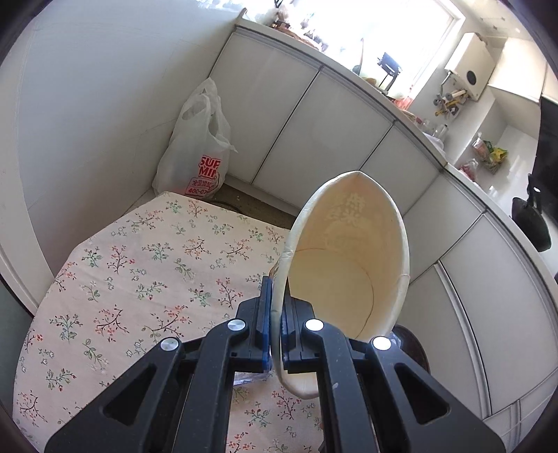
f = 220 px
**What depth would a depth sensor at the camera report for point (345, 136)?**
Somewhere near 85.9 centimeters.

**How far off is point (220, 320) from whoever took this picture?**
The depth is 32.2 centimeters.

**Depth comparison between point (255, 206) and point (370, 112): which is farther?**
Point (255, 206), it's more distant.

